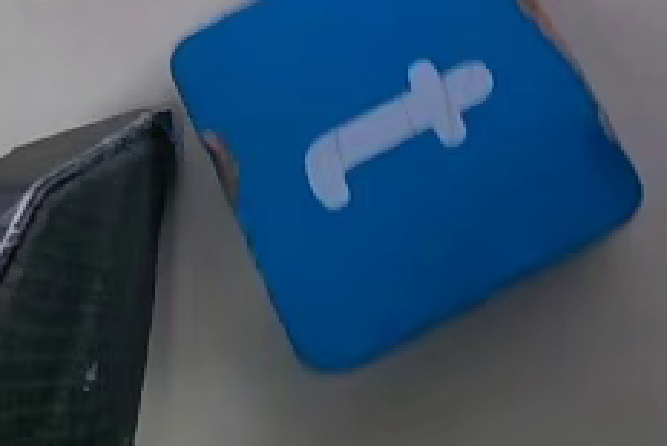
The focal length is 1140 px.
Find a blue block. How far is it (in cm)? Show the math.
Position in the image: (418, 153)
Edge pixels: (239, 217), (566, 53)
Span in the image = √((566 − 239)² + (217 − 53)²) = 366 px
True span ≈ 3.0 cm
Depth = focal length × true span / span in the image = 1140 × 3.0 / 366 = 9.3 cm
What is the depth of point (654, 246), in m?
0.100
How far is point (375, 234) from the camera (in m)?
0.091
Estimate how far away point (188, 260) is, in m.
0.101
